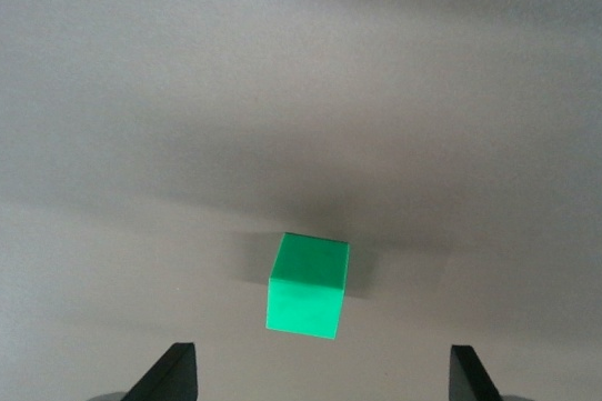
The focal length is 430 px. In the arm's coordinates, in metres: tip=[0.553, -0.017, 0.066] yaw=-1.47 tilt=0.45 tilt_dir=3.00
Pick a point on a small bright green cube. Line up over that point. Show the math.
Small bright green cube: pixel (307, 282)
Spot straight below the gripper: (337, 299)
Offset right in the picture ~ -0.013 m
Offset up in the picture ~ 0.007 m
Picture right, in the arm's axes = (cos(yaw), sin(yaw)) = (cos(-1.47), sin(-1.47)) = (0.101, -0.995)
Picture up, in the arm's axes = (-sin(yaw), cos(yaw)) = (0.995, 0.101)
Move = offset right * picture right + offset up * picture up = -0.013 * (0.101, -0.995) + 0.007 * (0.995, 0.101) = (0.006, 0.014) m
Target = tip + move = (0.553, -0.017) + (0.006, 0.014) = (0.559, -0.003) m
Length of the move = sqrt(0.006**2 + 0.014**2) = 0.015 m
Already lined up (within 0.02 m)? 0.015 < 0.02, so yes
